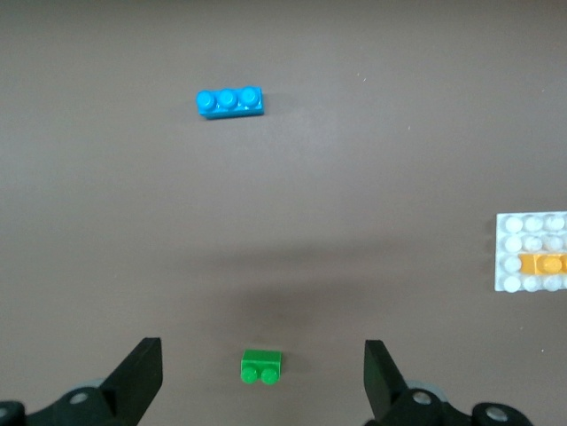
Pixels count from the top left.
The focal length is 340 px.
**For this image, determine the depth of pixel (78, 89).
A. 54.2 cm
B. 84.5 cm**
A

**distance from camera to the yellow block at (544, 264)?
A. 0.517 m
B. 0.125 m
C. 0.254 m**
A

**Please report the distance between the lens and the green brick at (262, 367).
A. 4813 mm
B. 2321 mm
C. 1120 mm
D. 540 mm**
D

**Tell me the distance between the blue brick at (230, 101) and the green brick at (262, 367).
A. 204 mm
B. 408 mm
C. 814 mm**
B

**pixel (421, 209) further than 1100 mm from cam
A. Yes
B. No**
B

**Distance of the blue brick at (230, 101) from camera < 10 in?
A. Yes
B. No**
B

